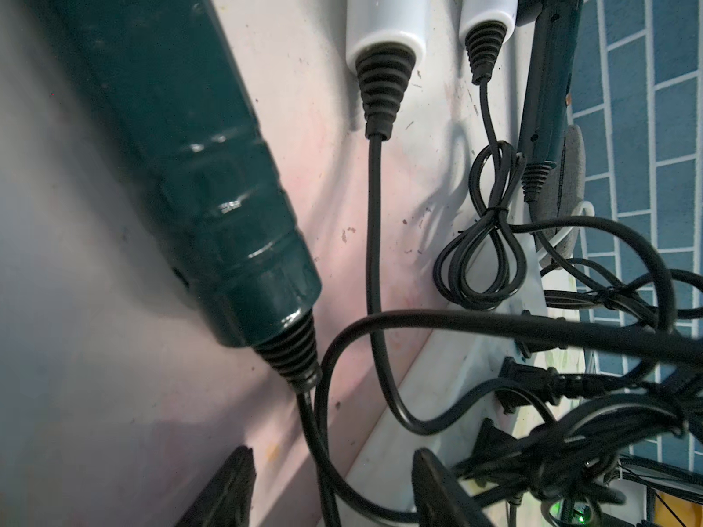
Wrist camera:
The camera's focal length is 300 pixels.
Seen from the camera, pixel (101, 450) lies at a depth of 6.5 centimeters.
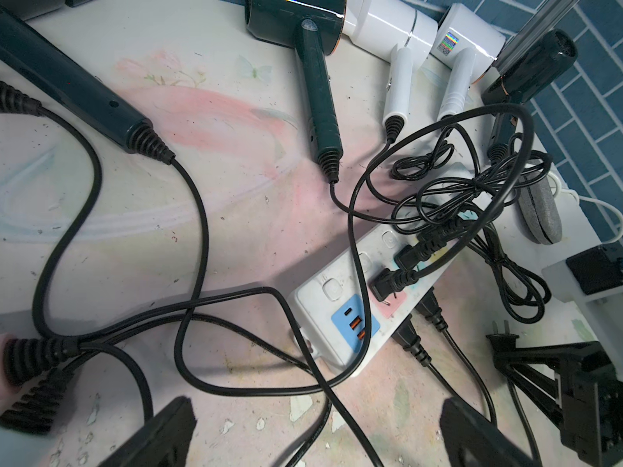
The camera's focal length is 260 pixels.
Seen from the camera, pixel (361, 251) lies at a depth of 23.8 centimeters.
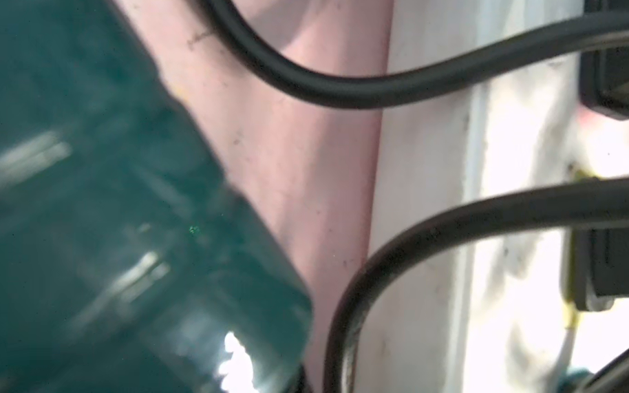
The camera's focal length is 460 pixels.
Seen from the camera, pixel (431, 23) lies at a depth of 8.1 centimeters.
